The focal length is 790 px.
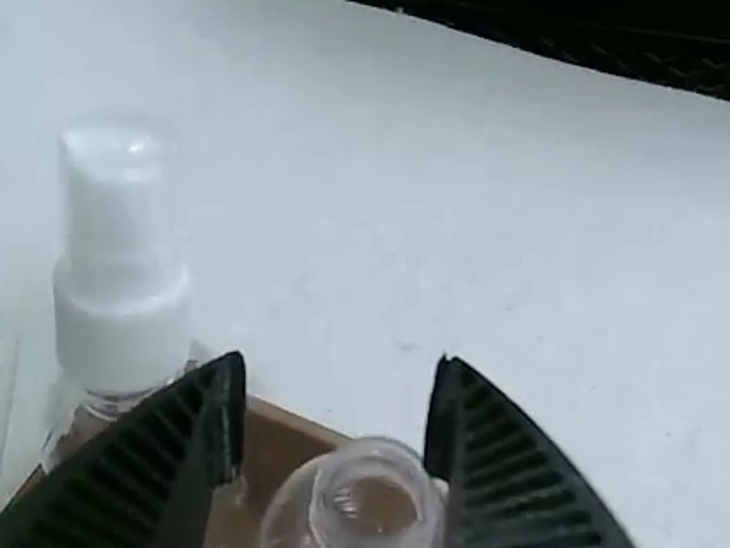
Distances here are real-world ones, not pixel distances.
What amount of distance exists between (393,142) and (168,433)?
0.979ft

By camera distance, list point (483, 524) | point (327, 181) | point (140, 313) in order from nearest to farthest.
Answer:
1. point (483, 524)
2. point (140, 313)
3. point (327, 181)

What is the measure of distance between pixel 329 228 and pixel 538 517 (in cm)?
25.9

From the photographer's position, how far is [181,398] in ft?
0.407

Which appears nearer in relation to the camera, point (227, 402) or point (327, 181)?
point (227, 402)

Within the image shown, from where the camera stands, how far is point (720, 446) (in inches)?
11.36

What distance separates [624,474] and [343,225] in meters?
0.153

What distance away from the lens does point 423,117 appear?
411 millimetres

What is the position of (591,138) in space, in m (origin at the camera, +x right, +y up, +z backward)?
(0.111, 0.066, -0.406)

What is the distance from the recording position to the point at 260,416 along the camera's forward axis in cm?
22.1

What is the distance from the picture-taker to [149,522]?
0.316 ft

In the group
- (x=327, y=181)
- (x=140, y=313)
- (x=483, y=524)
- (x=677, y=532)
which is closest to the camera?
(x=483, y=524)

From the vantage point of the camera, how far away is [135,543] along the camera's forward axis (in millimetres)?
92

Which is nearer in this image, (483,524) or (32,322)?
(483,524)

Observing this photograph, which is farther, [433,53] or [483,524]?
[433,53]

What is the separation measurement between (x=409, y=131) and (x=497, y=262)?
94 mm

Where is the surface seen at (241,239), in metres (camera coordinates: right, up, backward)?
(-0.053, 0.015, -0.342)

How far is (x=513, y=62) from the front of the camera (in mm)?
443

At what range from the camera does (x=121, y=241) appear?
0.422 ft

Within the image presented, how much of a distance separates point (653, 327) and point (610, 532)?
24.5 centimetres

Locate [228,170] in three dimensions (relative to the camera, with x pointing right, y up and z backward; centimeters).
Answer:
(-6.4, 4.9, -37.3)

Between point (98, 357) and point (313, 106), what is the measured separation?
29.3cm

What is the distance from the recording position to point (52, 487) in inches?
3.91
